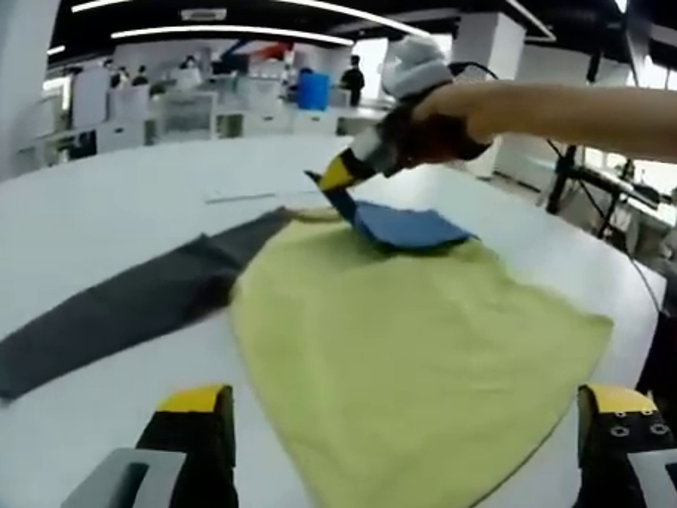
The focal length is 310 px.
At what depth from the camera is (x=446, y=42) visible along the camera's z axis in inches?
174.65

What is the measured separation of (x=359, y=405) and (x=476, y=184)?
767 mm

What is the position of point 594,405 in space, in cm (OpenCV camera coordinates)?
(7.9, 5.0, 6.7)

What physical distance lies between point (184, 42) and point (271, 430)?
7.228 metres

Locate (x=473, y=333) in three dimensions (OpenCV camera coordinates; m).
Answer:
(0.122, 0.075, 0.265)

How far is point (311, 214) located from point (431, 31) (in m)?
6.109

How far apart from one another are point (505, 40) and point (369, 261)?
4.728 meters

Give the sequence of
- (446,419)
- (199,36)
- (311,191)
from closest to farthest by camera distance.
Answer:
(446,419) → (311,191) → (199,36)

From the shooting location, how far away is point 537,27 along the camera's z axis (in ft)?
9.951

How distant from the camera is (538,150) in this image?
392.7cm

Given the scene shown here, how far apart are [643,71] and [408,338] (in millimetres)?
1170

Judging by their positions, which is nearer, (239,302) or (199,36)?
(239,302)

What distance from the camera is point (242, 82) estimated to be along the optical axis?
7.304 ft

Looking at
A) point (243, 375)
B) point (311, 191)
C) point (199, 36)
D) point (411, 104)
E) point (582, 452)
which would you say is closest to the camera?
point (582, 452)

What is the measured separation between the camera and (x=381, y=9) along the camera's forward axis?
171.81 inches

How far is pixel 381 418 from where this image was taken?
0.615 feet

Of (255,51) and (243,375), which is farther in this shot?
(255,51)

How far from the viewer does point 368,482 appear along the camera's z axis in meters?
0.147

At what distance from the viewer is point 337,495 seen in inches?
5.48

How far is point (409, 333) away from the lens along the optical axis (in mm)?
263

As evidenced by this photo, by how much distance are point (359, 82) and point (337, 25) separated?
8.587 ft

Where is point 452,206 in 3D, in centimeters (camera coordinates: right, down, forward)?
(22.4, -9.6, 59.0)

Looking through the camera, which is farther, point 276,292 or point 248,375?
point 276,292
